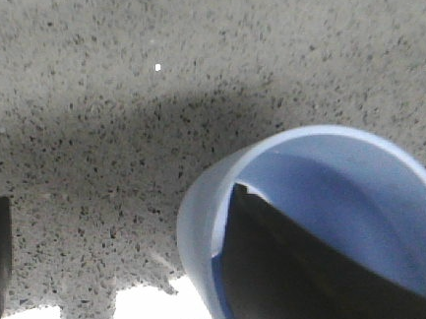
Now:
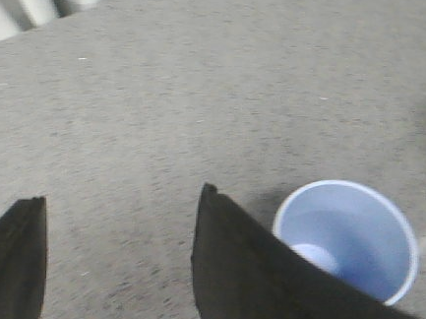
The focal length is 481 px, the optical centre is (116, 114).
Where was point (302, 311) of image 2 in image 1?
on the gripper
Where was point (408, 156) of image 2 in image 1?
out of view
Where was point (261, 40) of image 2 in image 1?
out of view
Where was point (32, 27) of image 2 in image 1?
out of view
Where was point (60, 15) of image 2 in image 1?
out of view
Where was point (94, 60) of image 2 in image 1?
out of view
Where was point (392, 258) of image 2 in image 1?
out of view
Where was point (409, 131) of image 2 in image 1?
out of view
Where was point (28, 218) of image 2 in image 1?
on the gripper
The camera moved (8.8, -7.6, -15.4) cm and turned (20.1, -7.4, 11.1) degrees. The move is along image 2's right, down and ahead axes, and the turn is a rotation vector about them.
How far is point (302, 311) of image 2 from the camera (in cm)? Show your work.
Same point in image 1: it moves with the camera, so can't triangulate
Estimated depth: about 7.0 cm
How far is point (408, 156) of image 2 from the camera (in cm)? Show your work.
Same point in image 1: out of view, so can't triangulate
Estimated depth: about 41.0 cm
